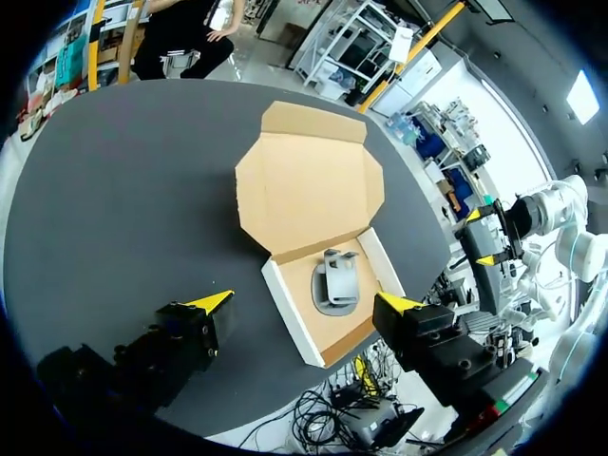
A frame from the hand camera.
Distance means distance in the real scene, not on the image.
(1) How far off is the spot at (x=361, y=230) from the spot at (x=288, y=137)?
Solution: 0.196m
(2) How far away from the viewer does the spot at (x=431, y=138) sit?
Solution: 3.459m
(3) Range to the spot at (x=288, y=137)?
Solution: 0.224m
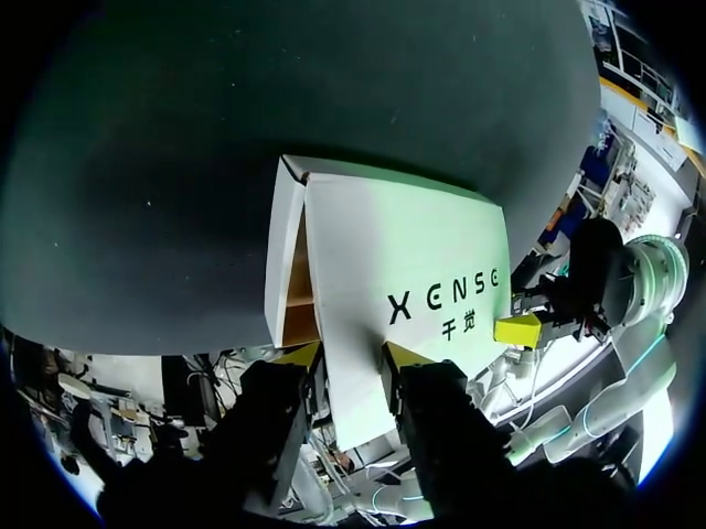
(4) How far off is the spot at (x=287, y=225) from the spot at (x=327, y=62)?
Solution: 0.090m
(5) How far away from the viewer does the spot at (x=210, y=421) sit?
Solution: 0.901m
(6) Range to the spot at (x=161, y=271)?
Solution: 0.122m
